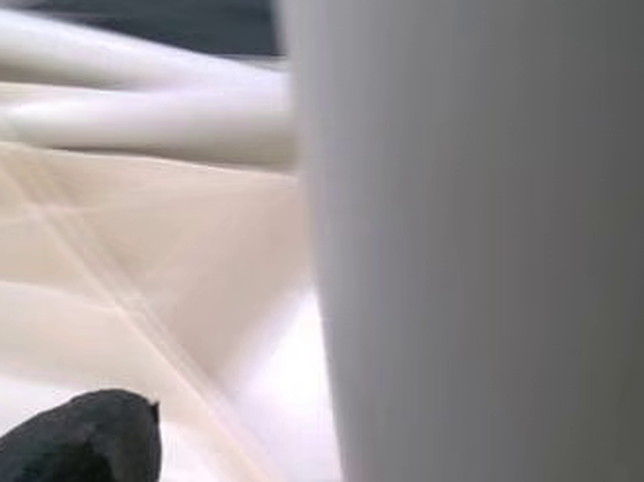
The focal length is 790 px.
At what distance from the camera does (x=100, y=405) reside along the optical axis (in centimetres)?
8.8

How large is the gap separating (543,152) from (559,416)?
0.059 ft

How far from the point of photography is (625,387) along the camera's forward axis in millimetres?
49

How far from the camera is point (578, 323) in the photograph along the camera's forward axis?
0.051 meters

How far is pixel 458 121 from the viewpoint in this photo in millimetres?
58

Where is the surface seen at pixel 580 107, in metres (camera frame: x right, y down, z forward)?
(0.016, -0.008, 0.049)

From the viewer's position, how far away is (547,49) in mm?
51

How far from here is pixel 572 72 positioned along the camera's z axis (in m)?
0.049

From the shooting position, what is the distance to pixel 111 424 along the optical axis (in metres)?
0.084

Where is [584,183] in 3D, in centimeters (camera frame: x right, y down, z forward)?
(1.6, -0.4, 5.0)

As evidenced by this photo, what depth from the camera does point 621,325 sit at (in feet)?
0.161

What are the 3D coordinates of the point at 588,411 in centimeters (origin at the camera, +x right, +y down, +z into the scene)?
(1.8, 1.1, 5.1)

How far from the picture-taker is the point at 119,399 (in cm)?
9.1
